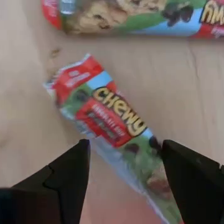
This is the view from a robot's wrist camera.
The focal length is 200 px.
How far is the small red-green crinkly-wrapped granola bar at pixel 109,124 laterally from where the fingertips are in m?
left: 0.009
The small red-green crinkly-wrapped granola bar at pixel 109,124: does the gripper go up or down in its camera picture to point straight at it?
up
